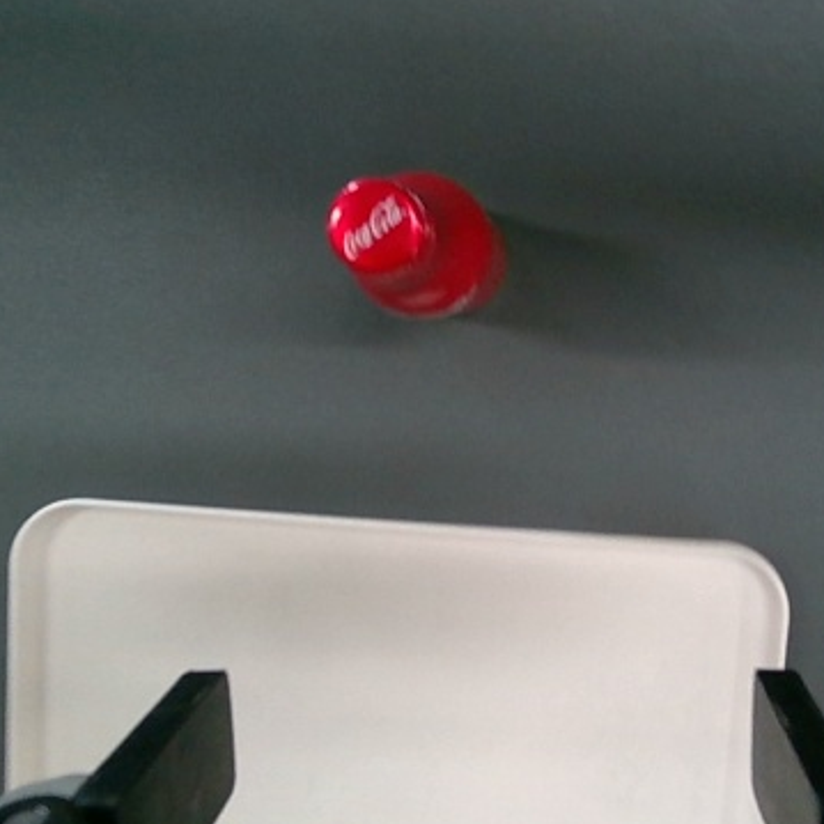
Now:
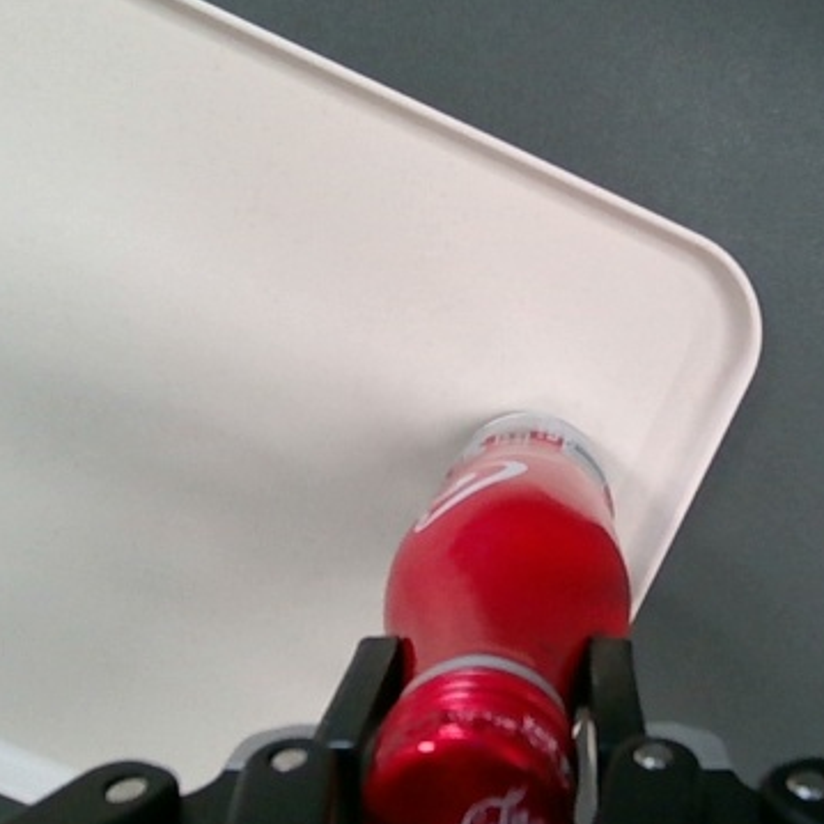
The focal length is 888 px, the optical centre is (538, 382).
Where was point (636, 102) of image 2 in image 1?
[639, 472]
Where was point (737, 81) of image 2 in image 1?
[698, 434]
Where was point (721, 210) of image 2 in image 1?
[719, 516]
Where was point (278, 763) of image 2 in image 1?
on the gripper
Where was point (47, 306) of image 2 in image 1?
[323, 729]
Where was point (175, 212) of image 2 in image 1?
[380, 645]
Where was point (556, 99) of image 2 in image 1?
[588, 490]
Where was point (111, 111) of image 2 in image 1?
[321, 599]
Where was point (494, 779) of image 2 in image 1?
moved
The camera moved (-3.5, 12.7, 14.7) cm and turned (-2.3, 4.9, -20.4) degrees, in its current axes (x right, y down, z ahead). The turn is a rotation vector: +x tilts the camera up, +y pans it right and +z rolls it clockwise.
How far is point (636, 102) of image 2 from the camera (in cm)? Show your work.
In image 1: (639, 472)
Lens distortion: small
Corrected for the turn = (639, 472) rotated by (2.3, -4.9, 20.4) degrees = (533, 452)
Disparity in y = 452 − 102 = 350 px
Pixels from centre = 452 − 382 = 70 px
Depth = (focal length × move down − pixels from centre × move ahead) / disparity = (888 × 12.7 − 70 × 14.7) / 350 = (11277.6 − 1029) / 350 = 10248.6 / 350 = 29.3 cm
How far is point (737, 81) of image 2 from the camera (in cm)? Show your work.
In image 1: (698, 434)
Lens distortion: small
Corrected for the turn = (698, 434) rotated by (2.3, -4.9, 20.4) degrees = (600, 437)
Disparity in y = 437 − 81 = 356 px
Pixels from centre = 437 − 382 = 55 px
Depth = (focal length × move down − pixels from centre × move ahead) / disparity = (888 × 12.7 − 55 × 14.7) / 356 = (11277.6 − 808.5) / 356 = 10469.1 / 356 = 29.4 cm
